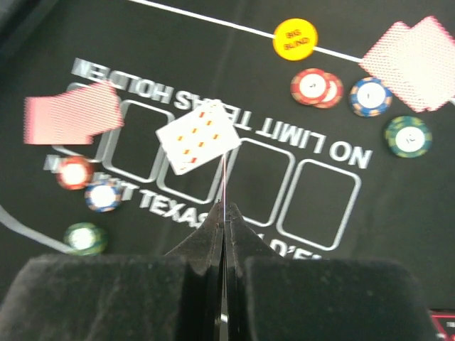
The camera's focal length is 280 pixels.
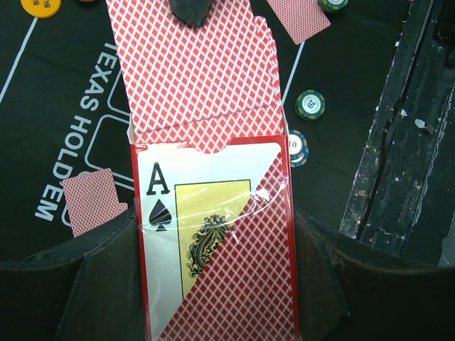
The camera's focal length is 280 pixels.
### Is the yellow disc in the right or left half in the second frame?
left

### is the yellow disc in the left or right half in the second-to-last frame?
right

